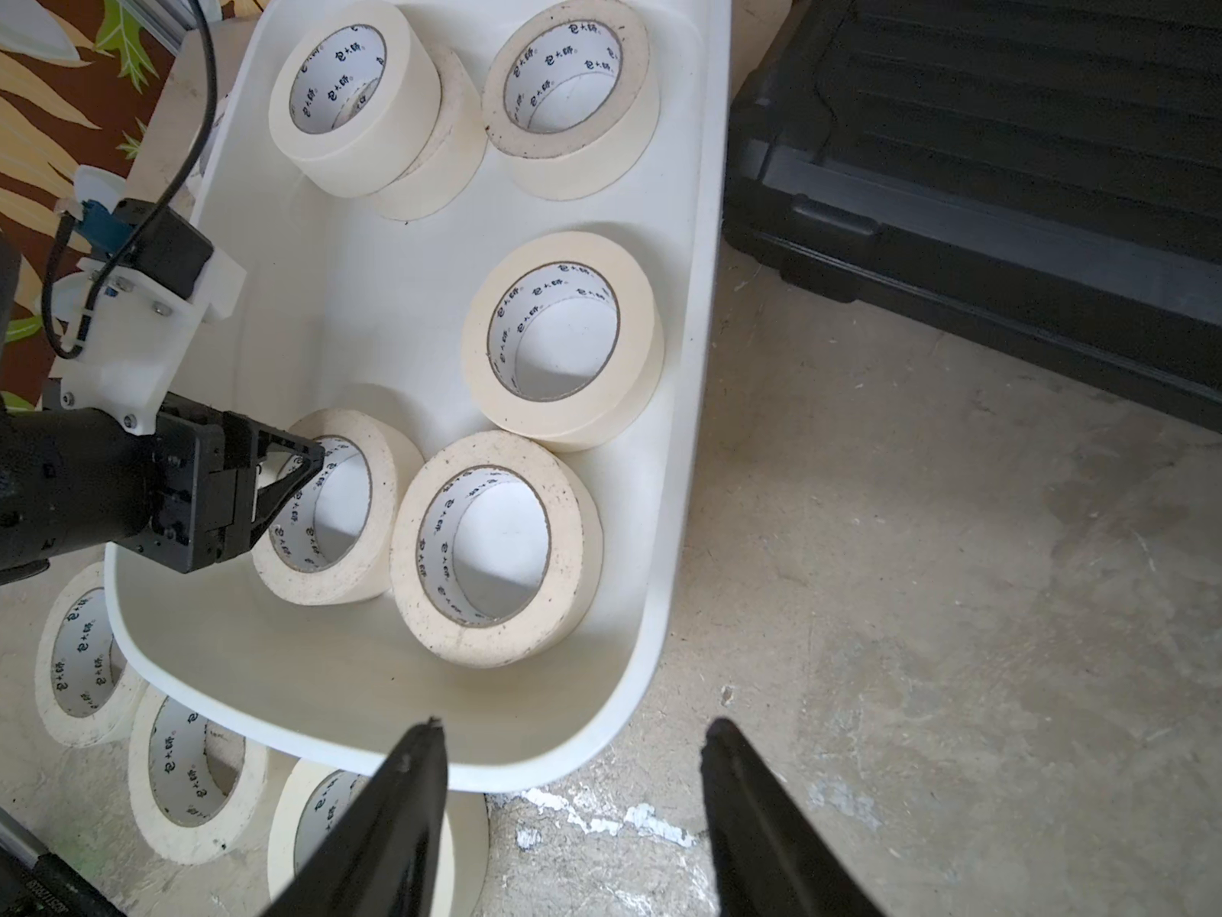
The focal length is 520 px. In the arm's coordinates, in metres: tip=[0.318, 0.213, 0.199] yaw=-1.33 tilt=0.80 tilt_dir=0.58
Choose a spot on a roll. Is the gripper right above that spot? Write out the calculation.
Roll: at (572, 93)
Going straight down, the gripper lands at: (685, 666)
Gap right in the image ≈ -0.058 m
Gap up in the image ≈ 0.357 m
Image right, in the arm's axes = (cos(yaw), sin(yaw)) = (cos(-1.33), sin(-1.33)) = (0.238, -0.971)
Image up, in the arm's axes = (-sin(yaw), cos(yaw)) = (0.971, 0.238)
Move = gap right · image right + gap up · image up = -0.058 · (0.238, -0.971) + 0.357 · (0.971, 0.238) = (0.333, 0.141) m
Goal = tip + move = (0.318, 0.213) + (0.333, 0.141) = (0.651, 0.354) m
Length of the move = √(0.333² + 0.141²) = 0.362 m
Lined up (within 0.02 m)? 0.362 ≥ 0.02, so no
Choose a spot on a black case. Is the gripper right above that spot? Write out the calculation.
Black case: at (1020, 170)
Going straight down, the gripper lands at: (685, 666)
Gap right in the image ≈ 0.145 m
Gap up in the image ≈ 0.178 m
Image right, in the arm's axes = (cos(yaw), sin(yaw)) = (cos(-1.33), sin(-1.33)) = (0.238, -0.971)
Image up, in the arm's axes = (-sin(yaw), cos(yaw)) = (0.971, 0.238)
Move = gap right · image right + gap up · image up = 0.145 · (0.238, -0.971) + 0.178 · (0.971, 0.238) = (0.207, -0.098) m
Goal = tip + move = (0.318, 0.213) + (0.207, -0.098) = (0.525, 0.115) m
Length of the move = √(0.207² + (-0.098)²) = 0.229 m
Lined up (within 0.02 m)? 0.229 ≥ 0.02, so no
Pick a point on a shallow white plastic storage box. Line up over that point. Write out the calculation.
Shallow white plastic storage box: at (343, 329)
Going straight down, the gripper lands at: (685, 666)
Gap right in the image ≈ -0.242 m
Gap up in the image ≈ 0.216 m
Image right, in the arm's axes = (cos(yaw), sin(yaw)) = (cos(-1.33), sin(-1.33)) = (0.238, -0.971)
Image up, in the arm's axes = (-sin(yaw), cos(yaw)) = (0.971, 0.238)
Move = gap right · image right + gap up · image up = -0.242 · (0.238, -0.971) + 0.216 · (0.971, 0.238) = (0.152, 0.286) m
Goal = tip + move = (0.318, 0.213) + (0.152, 0.286) = (0.470, 0.499) m
Length of the move = √(0.152² + 0.286²) = 0.324 m
Lined up to begin with (within 0.02 m)? 0.324 ≥ 0.02, so no
